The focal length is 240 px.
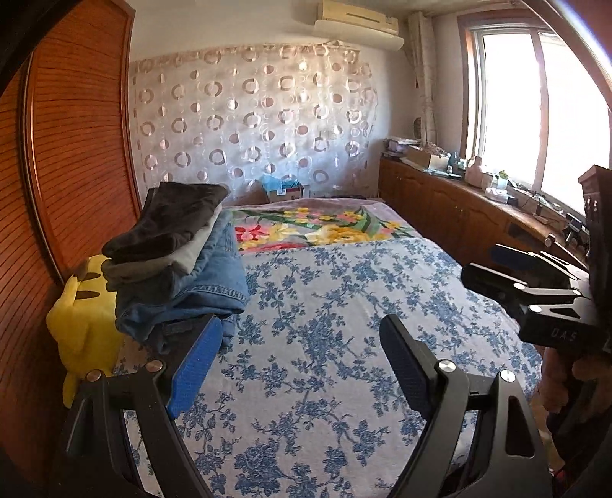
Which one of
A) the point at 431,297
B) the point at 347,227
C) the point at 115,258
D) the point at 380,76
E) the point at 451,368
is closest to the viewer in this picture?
the point at 451,368

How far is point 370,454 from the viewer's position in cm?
16.5

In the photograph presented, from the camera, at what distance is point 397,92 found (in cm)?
177.1

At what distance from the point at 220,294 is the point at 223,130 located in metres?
1.916

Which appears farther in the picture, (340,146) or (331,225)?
(340,146)

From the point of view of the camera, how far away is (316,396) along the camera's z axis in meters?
0.228

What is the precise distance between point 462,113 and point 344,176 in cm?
129.1

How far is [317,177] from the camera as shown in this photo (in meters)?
2.095

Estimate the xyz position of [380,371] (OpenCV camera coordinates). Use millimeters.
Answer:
(96, 136, 251)

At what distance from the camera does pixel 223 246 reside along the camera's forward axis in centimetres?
28.6

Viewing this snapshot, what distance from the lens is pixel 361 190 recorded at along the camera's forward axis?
2235mm

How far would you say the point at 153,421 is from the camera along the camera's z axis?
1.73 inches

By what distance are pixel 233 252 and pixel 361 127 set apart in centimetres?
211.7

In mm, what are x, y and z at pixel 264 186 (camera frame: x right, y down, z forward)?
(-314, -624, 1982)

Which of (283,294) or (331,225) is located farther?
(331,225)

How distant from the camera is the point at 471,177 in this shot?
136.1cm

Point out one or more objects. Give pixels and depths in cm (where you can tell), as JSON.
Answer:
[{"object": "wooden wardrobe", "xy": [76, 153]}, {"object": "bed", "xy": [344, 306], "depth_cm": 34.7}, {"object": "yellow plush toy", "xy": [80, 325]}]

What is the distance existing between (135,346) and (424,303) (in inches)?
17.65
